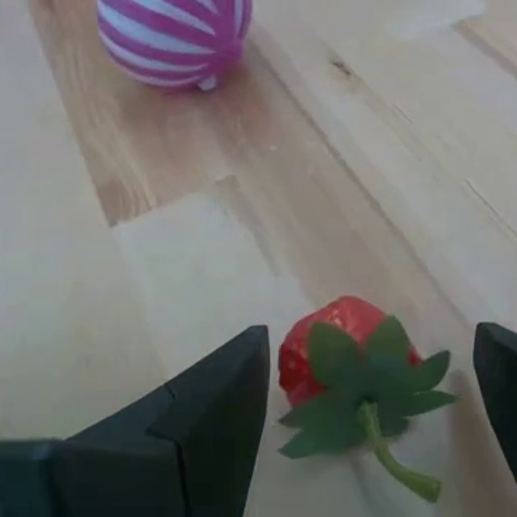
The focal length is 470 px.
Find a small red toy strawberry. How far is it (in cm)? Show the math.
Location: (335, 352)
Edges: (280, 363), (430, 411)
Apparent size = sqrt((430 - 280)^2 + (411 - 363)^2) = 157 px
Real size ≈ 3.7 cm
Distance = focal length * real size / apparent size = 470 * 3.7 / 157 = 11.1 cm
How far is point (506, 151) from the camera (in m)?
0.160
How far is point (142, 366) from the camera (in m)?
0.127
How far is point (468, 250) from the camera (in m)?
0.141
